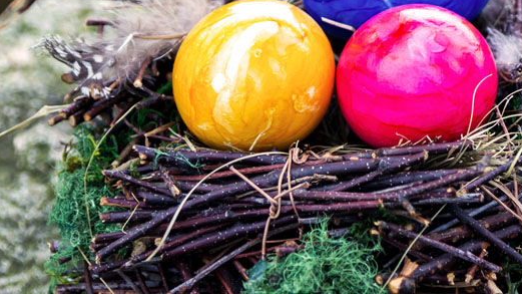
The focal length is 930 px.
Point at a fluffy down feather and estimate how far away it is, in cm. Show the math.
Position in the image: (129, 41)
Endpoints: (63, 77), (217, 1)
Apparent span = √((217 − 63)² + (77 − 1)²) = 172 px
Real span ≈ 5.0 cm
Distance = focal length × real span / apparent span = 930 × 5.0 / 172 = 27.0 cm
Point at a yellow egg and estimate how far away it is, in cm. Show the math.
Position in the image: (252, 76)
Endpoints: (178, 106), (329, 44)
Apparent span = √((329 − 178)² + (106 − 44)²) = 163 px
Real span ≈ 4.4 cm
Distance = focal length × real span / apparent span = 930 × 4.4 / 163 = 25.1 cm
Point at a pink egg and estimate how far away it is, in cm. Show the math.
Position in the image: (415, 76)
Endpoints: (337, 90), (493, 64)
Apparent span = √((493 − 337)² + (90 − 64)²) = 158 px
Real span ≈ 4.3 cm
Distance = focal length × real span / apparent span = 930 × 4.3 / 158 = 25.3 cm
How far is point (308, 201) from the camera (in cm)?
23.3
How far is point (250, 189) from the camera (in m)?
0.24
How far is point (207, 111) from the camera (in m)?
0.25
